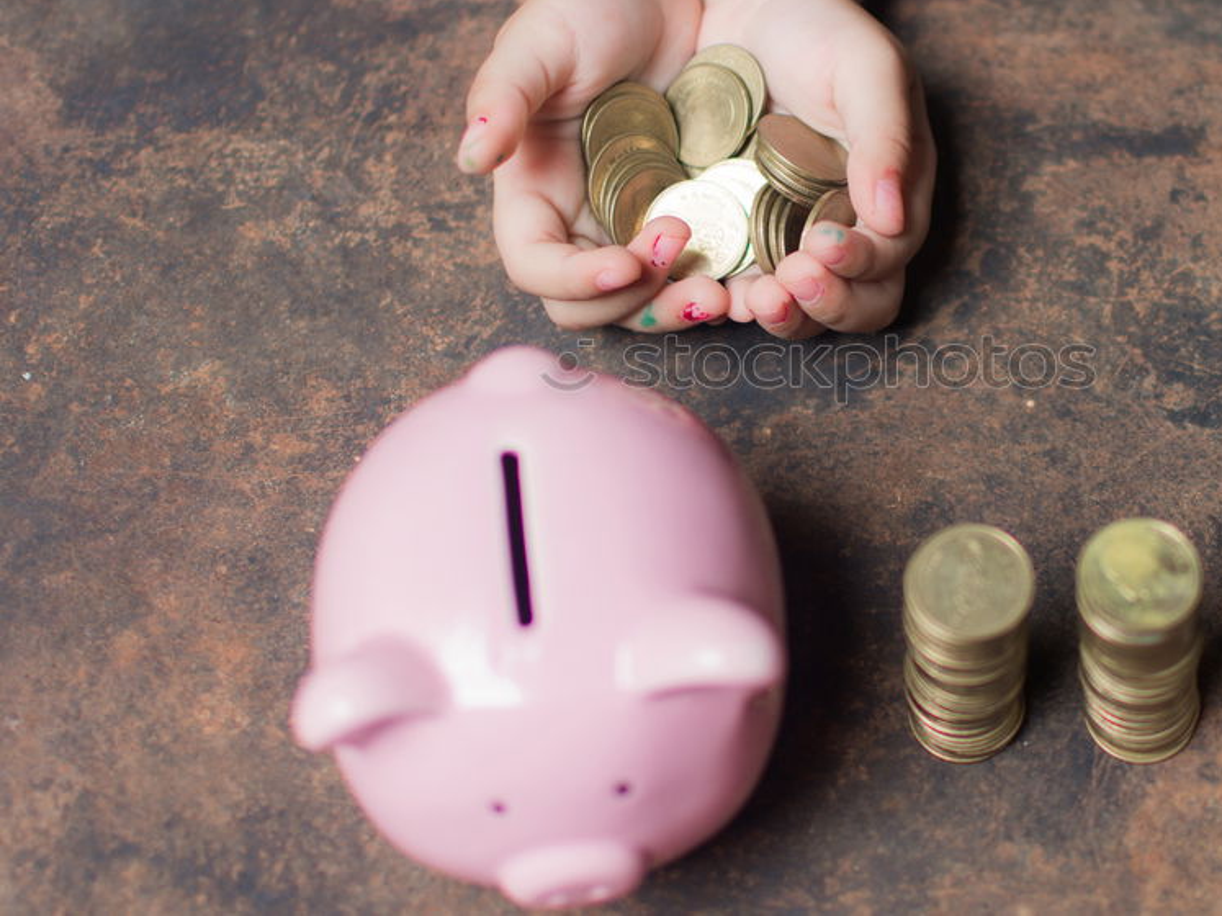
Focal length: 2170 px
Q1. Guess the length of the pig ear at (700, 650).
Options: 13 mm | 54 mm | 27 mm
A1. 27 mm

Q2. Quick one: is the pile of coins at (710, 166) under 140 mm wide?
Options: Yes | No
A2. Yes

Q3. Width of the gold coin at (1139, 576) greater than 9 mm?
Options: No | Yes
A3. Yes

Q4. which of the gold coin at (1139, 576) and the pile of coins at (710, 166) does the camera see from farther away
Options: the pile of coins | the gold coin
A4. the pile of coins

